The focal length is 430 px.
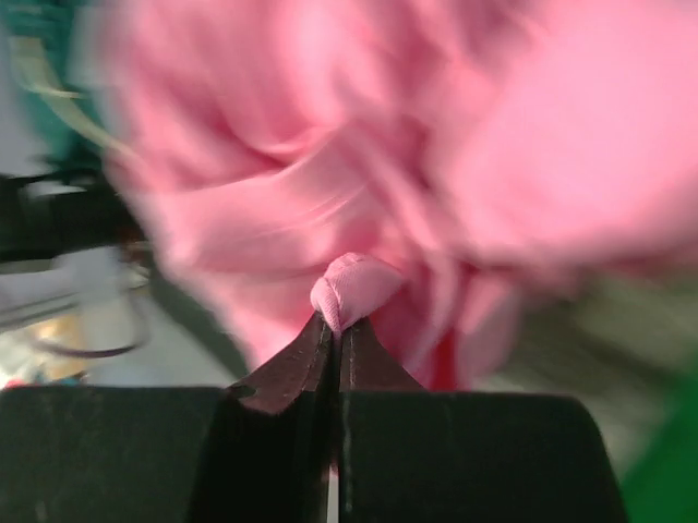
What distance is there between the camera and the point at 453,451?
0.031 m

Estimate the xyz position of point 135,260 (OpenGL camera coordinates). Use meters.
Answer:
(-0.263, -0.002, -0.505)

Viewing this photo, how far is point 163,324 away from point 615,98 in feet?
1.610

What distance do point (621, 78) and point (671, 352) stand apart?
0.095m

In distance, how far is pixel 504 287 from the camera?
15.3cm

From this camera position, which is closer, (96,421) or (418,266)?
(96,421)

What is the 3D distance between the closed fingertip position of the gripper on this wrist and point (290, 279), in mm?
22

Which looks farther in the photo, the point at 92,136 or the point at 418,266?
the point at 92,136

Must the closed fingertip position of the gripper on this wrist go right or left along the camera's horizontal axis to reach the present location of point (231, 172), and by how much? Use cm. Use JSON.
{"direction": "left", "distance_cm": 5.0}

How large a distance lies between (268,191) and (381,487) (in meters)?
0.142

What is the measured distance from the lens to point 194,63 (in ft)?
0.611

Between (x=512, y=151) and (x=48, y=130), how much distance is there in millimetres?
569

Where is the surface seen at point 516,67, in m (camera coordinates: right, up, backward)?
(0.050, 0.061, -0.134)

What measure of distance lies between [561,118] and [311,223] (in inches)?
3.38

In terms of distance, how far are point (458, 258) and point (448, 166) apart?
0.106ft

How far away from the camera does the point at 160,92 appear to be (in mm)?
189

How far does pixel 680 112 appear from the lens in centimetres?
11.2

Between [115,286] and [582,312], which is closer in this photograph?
[582,312]

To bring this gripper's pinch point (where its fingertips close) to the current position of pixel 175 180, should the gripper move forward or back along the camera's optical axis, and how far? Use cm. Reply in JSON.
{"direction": "forward", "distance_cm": 4.4}

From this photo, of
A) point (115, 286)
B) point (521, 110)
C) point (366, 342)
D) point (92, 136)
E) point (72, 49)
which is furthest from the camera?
point (115, 286)

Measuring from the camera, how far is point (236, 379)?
38.8 centimetres

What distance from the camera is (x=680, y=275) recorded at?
0.141 metres

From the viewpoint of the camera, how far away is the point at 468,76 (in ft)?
0.473

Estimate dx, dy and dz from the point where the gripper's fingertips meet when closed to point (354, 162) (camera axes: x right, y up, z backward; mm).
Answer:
(4, 53, -5)

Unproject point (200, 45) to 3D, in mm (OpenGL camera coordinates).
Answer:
(-68, 93, -183)

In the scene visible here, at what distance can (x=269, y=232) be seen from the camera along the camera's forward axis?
0.154 m

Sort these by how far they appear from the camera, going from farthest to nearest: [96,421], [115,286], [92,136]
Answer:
[115,286], [92,136], [96,421]
